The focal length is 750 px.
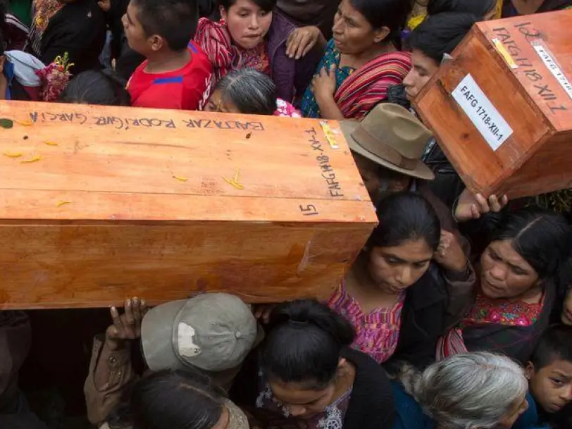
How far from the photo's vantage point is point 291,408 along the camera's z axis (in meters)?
2.86

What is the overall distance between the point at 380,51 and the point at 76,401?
2420 millimetres

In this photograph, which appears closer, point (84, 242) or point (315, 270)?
point (84, 242)

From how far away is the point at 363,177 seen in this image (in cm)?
345

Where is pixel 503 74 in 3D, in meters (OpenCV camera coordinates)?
(0.85, -0.55, 3.13)

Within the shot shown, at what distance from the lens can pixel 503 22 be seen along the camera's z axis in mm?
3268

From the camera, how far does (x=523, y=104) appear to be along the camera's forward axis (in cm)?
308

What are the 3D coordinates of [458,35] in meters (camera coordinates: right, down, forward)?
(0.77, -0.81, 3.55)

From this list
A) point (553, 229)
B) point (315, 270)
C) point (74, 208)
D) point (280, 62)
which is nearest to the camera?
point (74, 208)

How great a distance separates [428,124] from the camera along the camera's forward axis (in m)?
3.50

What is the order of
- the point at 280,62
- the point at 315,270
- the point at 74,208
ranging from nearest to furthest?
the point at 74,208, the point at 315,270, the point at 280,62

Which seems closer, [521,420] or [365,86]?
[521,420]

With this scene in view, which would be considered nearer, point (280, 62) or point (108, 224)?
point (108, 224)

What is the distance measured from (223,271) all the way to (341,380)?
0.64 metres

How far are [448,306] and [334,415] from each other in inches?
28.0

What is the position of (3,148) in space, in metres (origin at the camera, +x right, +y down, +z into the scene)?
(-0.95, -0.22, 2.45)

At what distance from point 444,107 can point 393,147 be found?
1.15 feet

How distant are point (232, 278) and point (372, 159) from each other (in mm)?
895

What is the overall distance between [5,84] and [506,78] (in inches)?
94.1

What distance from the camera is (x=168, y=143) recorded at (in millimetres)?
2693

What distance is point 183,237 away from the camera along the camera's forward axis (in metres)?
2.49

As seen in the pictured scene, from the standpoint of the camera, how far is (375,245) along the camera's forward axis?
3026 mm

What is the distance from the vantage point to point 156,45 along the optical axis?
3.74 meters
